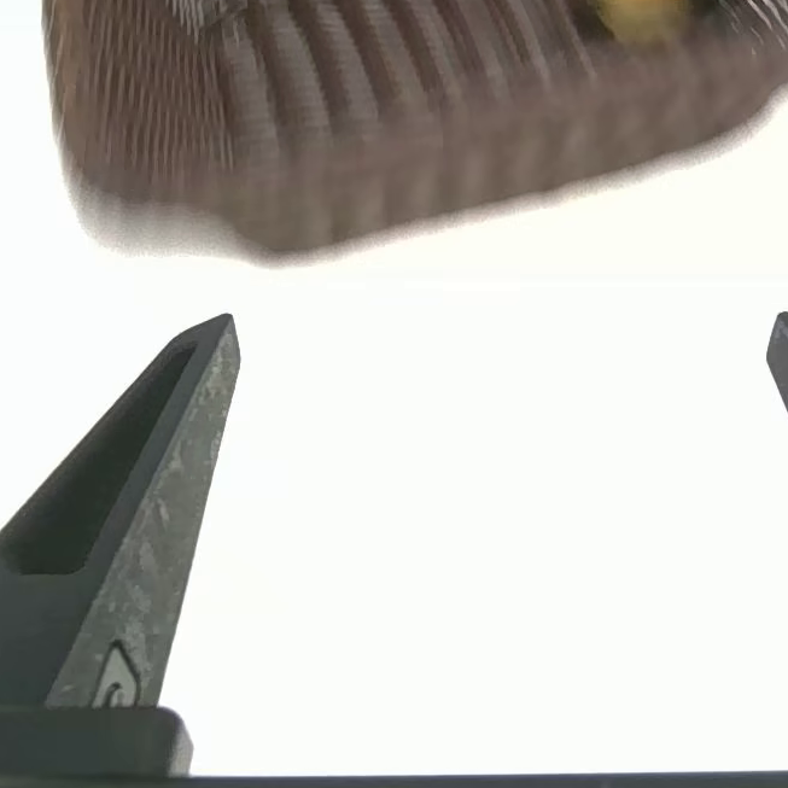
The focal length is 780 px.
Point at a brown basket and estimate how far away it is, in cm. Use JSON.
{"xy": [338, 77], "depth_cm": 38.3}
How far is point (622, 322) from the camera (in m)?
0.337
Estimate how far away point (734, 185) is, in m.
0.350
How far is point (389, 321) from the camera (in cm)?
34.7
